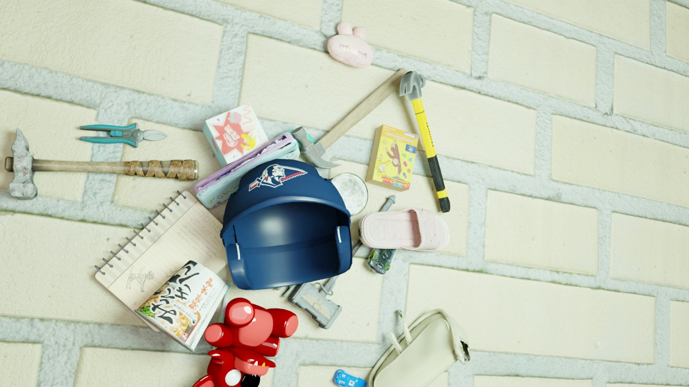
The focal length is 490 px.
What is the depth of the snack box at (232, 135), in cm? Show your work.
Edge pixels: (210, 146), (259, 121)
Actual size ≈ 10.7 cm
Size in the image = √((259 − 210)² + (146 − 121)²) = 55 px
Depth = focal length × actual size / size in the image = 490 × 10.7 / 55 = 95.3 cm
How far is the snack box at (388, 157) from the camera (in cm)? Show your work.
Edge pixels: (398, 129), (387, 187)
Actual size ≈ 13.2 cm
Size in the image = √((398 − 387)² + (187 − 129)²) = 59 px
Depth = focal length × actual size / size in the image = 490 × 13.2 / 59 = 109.6 cm
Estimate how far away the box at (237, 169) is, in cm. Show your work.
Edge pixels: (198, 199), (296, 140)
Actual size ≈ 22.0 cm
Size in the image = √((296 − 198)² + (199 − 140)²) = 114 px
Depth = focal length × actual size / size in the image = 490 × 22.0 / 114 = 94.6 cm
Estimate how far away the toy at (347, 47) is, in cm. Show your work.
Edge pixels: (326, 48), (372, 48)
Actual size ≈ 10.1 cm
Size in the image = 372 − 326 = 46 px
Depth = focal length × actual size / size in the image = 490 × 10.1 / 46 = 107.6 cm
